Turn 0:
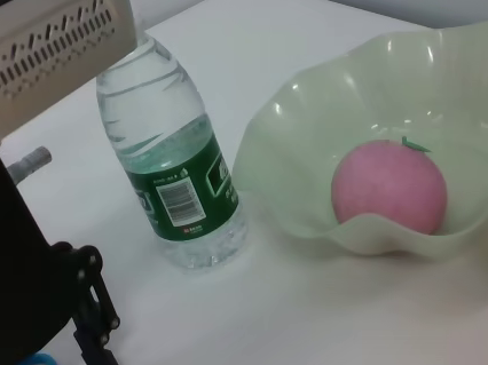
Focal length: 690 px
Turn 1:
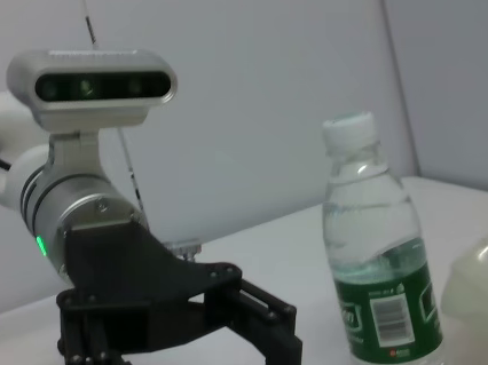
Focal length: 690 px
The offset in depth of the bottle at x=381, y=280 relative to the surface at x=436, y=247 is -25 cm.
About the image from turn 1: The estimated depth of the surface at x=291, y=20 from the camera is 87 cm.
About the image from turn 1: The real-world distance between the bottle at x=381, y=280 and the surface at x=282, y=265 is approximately 31 cm.
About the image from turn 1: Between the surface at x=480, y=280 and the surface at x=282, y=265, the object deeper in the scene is the surface at x=282, y=265.
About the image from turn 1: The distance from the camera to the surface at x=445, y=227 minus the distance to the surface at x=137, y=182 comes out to -14 cm.
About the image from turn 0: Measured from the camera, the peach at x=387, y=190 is 37 cm away.
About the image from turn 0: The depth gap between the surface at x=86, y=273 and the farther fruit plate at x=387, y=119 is 14 cm.
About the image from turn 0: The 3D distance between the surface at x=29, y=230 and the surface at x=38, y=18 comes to 10 cm.
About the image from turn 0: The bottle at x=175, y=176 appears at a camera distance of 40 cm.
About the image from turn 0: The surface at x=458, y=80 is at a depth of 48 cm.
